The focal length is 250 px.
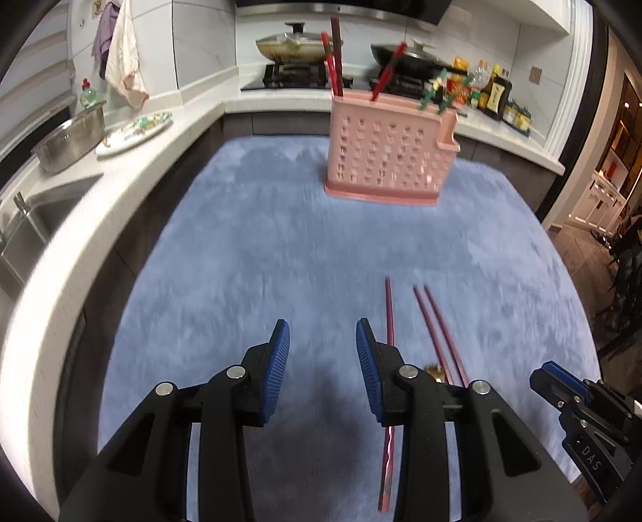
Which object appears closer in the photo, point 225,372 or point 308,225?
point 225,372

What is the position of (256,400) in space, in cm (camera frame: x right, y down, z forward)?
(-2.1, 4.4, 6.7)

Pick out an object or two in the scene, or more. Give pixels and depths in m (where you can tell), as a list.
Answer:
- patterned plate [135, 129]: 0.401 m
- sink [24, 237]
- pink perforated utensil holder [388, 157]: 0.297 m
- blue mat [281, 249]: 0.282 m
- steel pot [70, 139]

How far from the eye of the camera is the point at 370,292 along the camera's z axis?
253 mm

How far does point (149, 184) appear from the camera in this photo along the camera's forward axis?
12.20 inches

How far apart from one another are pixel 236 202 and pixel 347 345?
245 millimetres

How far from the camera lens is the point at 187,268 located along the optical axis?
258 millimetres

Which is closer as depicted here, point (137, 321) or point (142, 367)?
point (142, 367)

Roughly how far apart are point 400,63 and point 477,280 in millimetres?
791

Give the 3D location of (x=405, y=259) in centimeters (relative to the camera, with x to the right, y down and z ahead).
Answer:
(10.1, -0.1, 28.3)

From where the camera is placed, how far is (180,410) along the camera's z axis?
61mm

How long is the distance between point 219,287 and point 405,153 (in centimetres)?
27.8

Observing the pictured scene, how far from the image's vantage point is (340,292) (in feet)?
0.824

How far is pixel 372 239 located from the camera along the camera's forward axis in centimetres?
30.1

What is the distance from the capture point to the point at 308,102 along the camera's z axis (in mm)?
557

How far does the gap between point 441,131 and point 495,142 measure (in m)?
0.521

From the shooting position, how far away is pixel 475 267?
28.3 cm

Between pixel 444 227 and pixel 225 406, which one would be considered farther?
pixel 444 227
